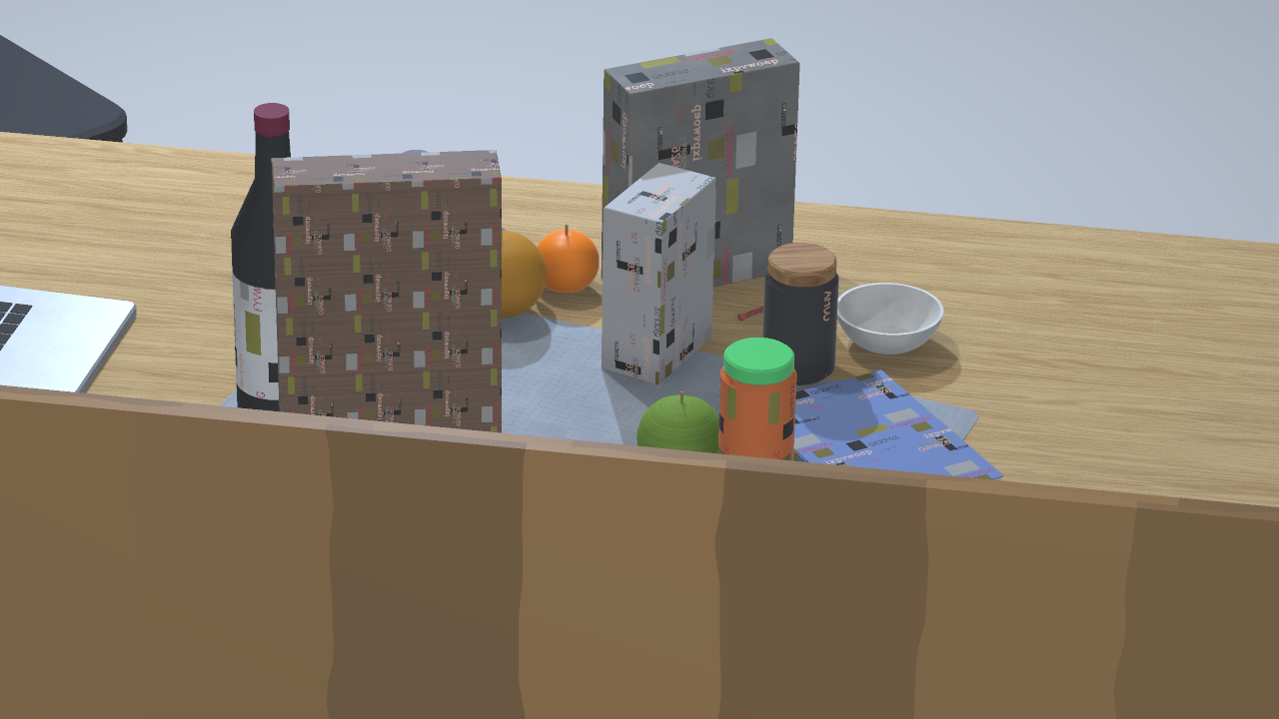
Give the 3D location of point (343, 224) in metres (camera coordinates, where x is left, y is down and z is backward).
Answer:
(0.244, -0.111, -3.423)

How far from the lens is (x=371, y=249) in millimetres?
3438

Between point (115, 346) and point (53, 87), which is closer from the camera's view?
point (115, 346)

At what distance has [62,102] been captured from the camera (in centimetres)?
462.1

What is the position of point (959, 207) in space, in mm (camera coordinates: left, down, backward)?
(-418, -199, -5434)

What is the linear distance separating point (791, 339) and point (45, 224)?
76.3 cm

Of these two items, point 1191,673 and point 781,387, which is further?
point 781,387

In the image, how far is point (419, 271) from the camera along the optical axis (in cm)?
345.3

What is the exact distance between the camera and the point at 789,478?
3.100 metres

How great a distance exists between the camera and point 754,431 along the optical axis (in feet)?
11.404

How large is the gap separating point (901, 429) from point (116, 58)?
240.4 cm

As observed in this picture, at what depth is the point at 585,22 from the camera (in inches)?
232.66

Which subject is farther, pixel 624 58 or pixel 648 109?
pixel 624 58

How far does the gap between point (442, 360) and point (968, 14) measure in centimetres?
258.5

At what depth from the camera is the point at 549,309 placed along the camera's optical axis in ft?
12.625

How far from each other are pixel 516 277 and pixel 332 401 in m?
0.334

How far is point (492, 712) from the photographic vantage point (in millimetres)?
3247

